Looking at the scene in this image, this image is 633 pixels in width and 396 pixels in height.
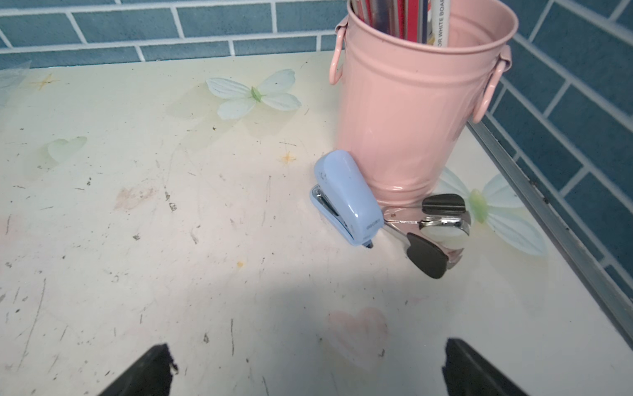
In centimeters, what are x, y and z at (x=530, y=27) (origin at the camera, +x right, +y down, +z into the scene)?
(22.4, -16.7, 30.6)

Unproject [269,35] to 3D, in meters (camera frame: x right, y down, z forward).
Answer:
(-0.063, -0.203, 0.371)

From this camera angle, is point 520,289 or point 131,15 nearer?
point 520,289

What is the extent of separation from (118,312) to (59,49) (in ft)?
1.23

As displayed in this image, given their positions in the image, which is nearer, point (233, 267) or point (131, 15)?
point (233, 267)

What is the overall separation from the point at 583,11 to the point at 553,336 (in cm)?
25.6

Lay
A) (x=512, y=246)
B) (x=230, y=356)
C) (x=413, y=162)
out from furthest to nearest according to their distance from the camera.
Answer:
(x=512, y=246), (x=413, y=162), (x=230, y=356)

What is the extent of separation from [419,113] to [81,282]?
0.777 feet

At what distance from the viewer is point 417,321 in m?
0.18

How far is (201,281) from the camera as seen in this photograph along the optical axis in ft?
0.60

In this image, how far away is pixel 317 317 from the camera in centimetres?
17.5

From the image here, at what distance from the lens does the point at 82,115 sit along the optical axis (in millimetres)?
283

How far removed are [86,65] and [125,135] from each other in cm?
17.2

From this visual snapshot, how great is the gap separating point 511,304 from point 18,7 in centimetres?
56.8

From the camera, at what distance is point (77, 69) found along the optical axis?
338mm

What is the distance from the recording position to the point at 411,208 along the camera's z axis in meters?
0.21

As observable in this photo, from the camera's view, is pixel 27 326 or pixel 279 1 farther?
pixel 279 1

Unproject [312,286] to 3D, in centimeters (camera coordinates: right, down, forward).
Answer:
(-0.3, 5.5, 18.6)

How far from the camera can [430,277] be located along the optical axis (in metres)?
0.20

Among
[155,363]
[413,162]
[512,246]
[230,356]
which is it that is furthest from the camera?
[512,246]

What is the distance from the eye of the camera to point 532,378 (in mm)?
165

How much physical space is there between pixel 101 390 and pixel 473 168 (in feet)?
1.04

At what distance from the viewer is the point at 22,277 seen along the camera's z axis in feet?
0.58
